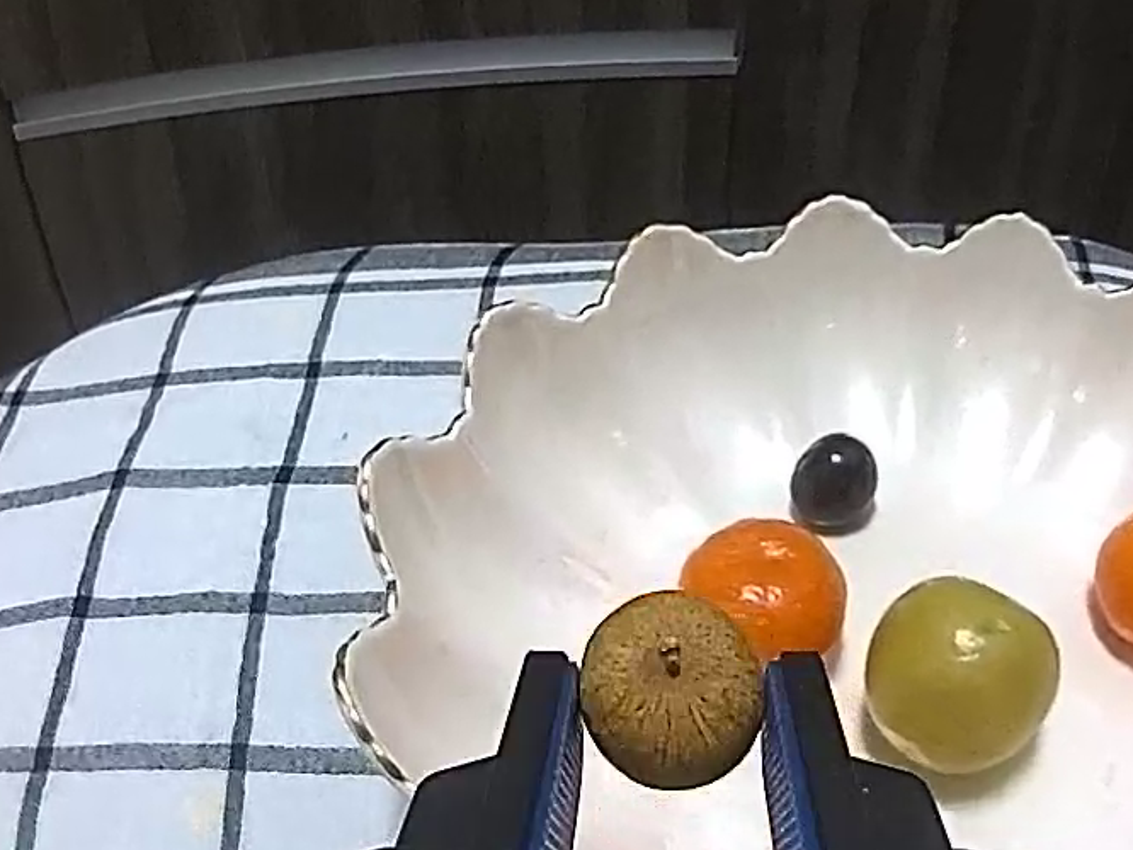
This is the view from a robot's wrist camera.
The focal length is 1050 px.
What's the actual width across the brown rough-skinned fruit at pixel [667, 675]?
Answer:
0.8 inches
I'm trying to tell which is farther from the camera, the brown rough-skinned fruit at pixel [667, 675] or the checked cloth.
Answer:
The checked cloth
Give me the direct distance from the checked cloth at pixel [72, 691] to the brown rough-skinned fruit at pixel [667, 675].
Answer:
9.1 inches
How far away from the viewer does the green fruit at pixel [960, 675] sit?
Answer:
8.9 inches
